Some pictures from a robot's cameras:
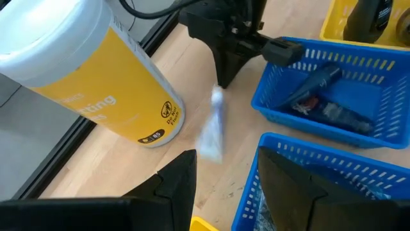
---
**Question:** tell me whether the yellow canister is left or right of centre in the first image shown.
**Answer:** left

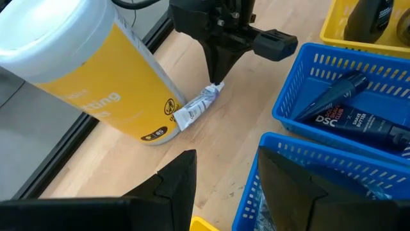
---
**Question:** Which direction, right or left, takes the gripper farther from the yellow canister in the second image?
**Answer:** right

